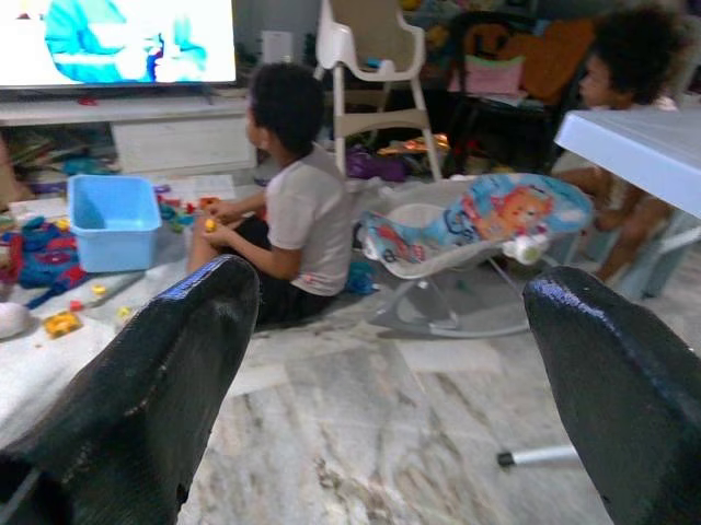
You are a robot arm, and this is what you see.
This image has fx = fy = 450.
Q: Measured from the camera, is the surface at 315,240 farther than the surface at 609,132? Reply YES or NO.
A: YES.
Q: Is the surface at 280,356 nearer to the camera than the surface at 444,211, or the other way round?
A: The surface at 280,356.
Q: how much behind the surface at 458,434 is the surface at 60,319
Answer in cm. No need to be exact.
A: About 17cm.
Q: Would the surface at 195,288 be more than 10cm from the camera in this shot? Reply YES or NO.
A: NO.
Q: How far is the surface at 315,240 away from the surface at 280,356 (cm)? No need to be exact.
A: About 31cm.
